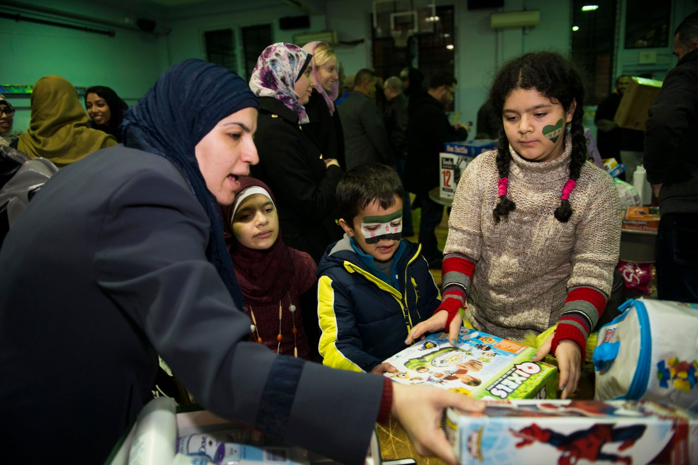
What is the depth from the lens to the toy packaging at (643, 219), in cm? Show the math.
Edges: (622, 219), (659, 219)
Real size across the line of sight ≈ 21.2 cm
Size in pixels = 659 − 622 = 37 px
Focal length ≈ 460 px
Distance = focal length × real size ÷ size in pixels = 460 × 21.2 ÷ 37 = 263.6 cm
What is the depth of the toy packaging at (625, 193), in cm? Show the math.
Edges: (618, 177), (625, 208)
Real size across the line of sight ≈ 19.6 cm
Size in pixels = √((625 − 618)² + (208 − 177)²) = 32 px
Distance = focal length × real size ÷ size in pixels = 460 × 19.6 ÷ 32 = 281.8 cm
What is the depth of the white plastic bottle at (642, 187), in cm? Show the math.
Edges: (636, 166), (649, 204)
Real size across the line of sight ≈ 28.1 cm
Size in pixels = √((649 − 636)² + (204 − 166)²) = 40 px
Distance = focal length × real size ÷ size in pixels = 460 × 28.1 ÷ 40 = 323.1 cm
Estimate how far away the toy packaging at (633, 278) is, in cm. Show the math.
Edges: (616, 268), (653, 268)
Real size across the line of sight ≈ 21.5 cm
Size in pixels = 653 − 616 = 37 px
Distance = focal length × real size ÷ size in pixels = 460 × 21.5 ÷ 37 = 267.3 cm
